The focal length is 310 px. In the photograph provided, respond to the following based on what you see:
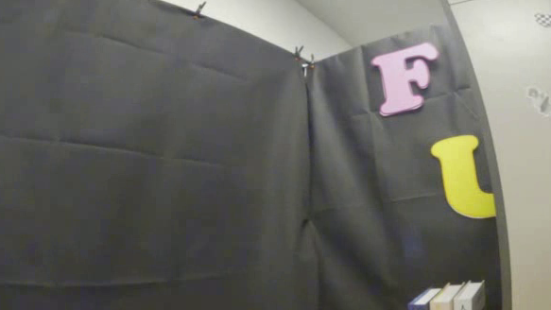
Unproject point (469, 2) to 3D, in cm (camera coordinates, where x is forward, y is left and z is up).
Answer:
(48.7, -38.6, 40.5)

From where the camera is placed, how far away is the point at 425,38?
1085 millimetres

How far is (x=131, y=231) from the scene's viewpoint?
719 millimetres

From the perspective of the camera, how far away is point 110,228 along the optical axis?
2.231 ft

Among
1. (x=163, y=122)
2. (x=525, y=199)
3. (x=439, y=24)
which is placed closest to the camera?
(x=525, y=199)

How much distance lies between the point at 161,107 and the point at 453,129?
969 mm

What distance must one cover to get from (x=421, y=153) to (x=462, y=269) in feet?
1.618

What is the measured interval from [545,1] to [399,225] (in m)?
0.921

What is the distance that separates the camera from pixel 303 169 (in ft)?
4.019

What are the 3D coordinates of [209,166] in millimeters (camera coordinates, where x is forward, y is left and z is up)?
(950, 213, -38)

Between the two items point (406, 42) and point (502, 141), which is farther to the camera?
point (406, 42)

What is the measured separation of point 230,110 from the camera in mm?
1079

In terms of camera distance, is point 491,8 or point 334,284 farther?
point 334,284

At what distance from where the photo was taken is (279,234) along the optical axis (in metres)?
1.028

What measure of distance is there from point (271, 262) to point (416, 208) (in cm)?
54.6

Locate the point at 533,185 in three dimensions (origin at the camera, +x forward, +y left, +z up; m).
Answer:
(0.351, -0.407, -0.048)

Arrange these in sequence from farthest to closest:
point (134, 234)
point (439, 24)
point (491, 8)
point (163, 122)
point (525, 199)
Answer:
point (439, 24) > point (163, 122) > point (134, 234) > point (491, 8) > point (525, 199)

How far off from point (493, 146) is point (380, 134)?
2.328 ft

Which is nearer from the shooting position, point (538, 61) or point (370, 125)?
point (538, 61)

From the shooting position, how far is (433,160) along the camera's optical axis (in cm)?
93.5

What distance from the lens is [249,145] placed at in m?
1.088

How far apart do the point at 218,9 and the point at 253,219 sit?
140.4 centimetres

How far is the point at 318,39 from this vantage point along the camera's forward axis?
232.7 centimetres
